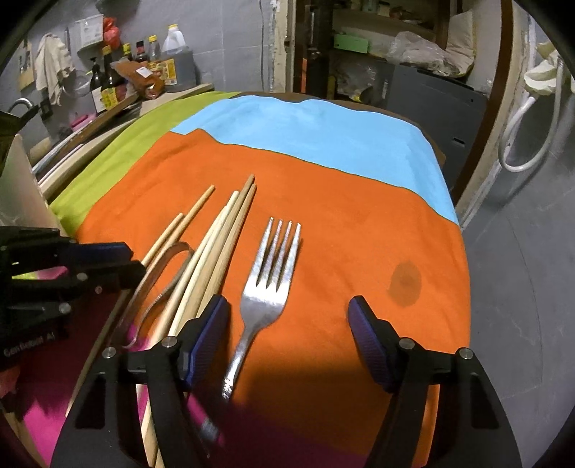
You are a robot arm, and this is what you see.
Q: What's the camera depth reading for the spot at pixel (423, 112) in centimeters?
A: 68.9
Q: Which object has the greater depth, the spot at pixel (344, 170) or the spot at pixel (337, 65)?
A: spot at pixel (337, 65)
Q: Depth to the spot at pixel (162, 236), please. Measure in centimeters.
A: 14.0
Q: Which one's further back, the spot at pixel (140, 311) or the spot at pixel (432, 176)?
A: spot at pixel (432, 176)
